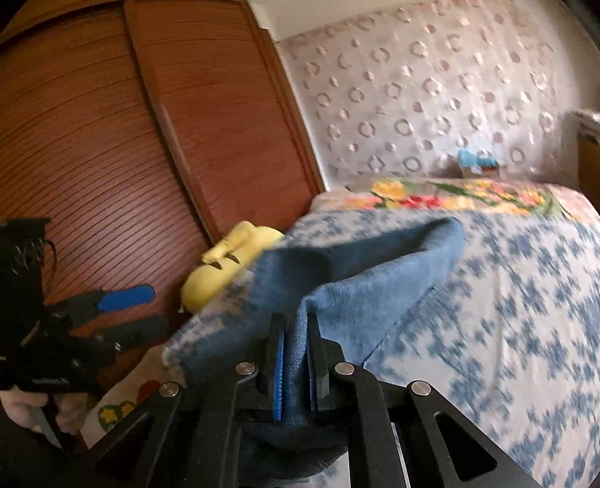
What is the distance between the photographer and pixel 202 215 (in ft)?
2.821

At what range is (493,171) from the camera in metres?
1.319

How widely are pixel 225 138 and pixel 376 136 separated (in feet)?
4.633

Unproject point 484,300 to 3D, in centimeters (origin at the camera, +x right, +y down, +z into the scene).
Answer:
(19.5, 5.6, 20.5)

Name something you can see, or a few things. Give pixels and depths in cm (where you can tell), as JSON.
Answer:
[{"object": "wooden wardrobe doors", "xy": [94, 138], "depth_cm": 53.4}, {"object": "blue-and-white patterned bedspread", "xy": [536, 306]}]

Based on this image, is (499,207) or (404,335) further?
(499,207)

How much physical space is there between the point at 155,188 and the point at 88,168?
255mm

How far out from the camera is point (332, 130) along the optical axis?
2048 millimetres

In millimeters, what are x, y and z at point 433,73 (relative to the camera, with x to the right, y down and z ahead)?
(975, -1262, 1320)

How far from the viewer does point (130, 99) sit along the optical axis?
60.7 centimetres

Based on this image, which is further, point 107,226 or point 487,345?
point 107,226

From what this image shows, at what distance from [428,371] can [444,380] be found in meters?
0.017

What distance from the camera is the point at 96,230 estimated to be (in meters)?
0.574

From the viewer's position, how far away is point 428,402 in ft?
0.199

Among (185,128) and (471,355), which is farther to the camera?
(185,128)

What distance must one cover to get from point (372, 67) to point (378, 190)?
110.0 centimetres

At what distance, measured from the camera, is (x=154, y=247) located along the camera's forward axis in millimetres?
742

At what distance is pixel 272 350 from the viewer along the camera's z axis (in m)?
0.092
